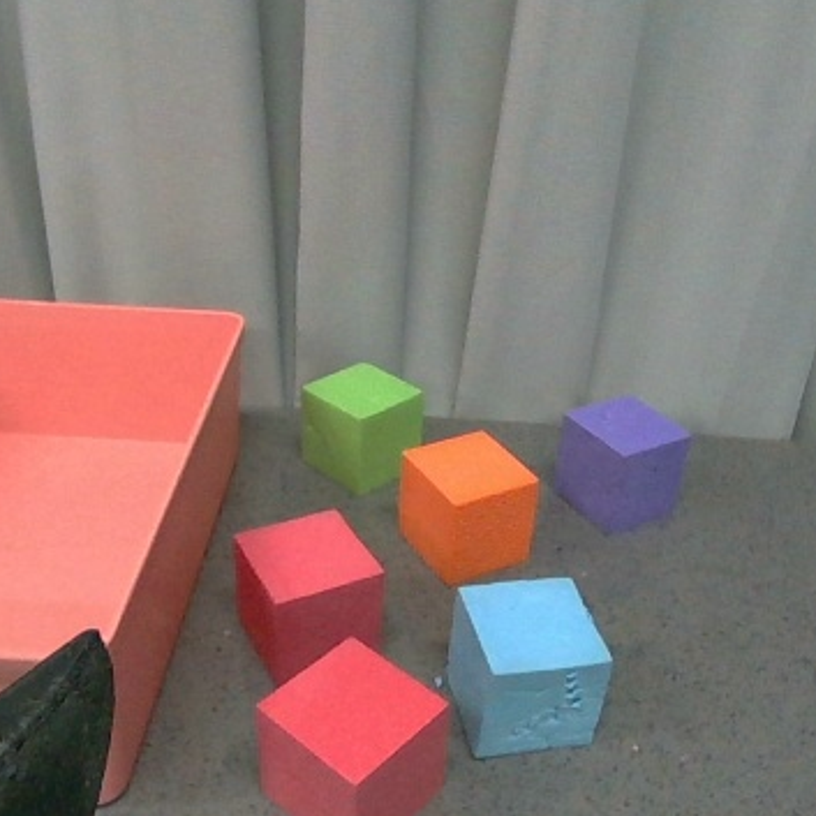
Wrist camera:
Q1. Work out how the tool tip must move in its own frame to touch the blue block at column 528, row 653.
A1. 0.048m to the right, then 0.202m down, then 0.253m forward

